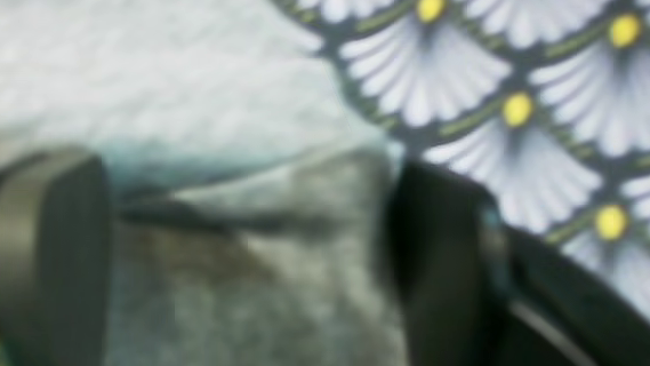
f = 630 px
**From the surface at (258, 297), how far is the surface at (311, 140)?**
32 mm.

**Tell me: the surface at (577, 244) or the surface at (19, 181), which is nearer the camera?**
The surface at (19, 181).

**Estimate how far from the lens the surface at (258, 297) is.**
120 mm.

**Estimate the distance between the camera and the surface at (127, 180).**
122 mm.

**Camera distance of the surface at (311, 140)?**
122 mm.

